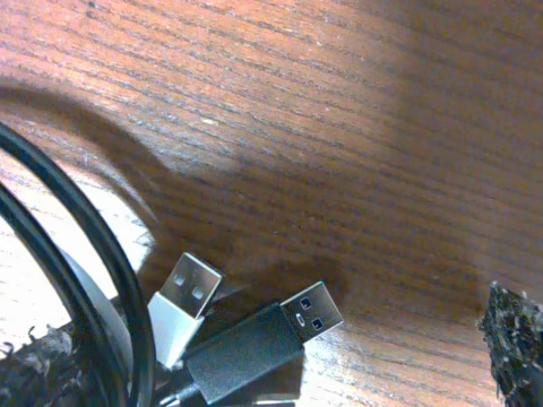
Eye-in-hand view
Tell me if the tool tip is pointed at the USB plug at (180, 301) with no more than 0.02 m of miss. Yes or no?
no
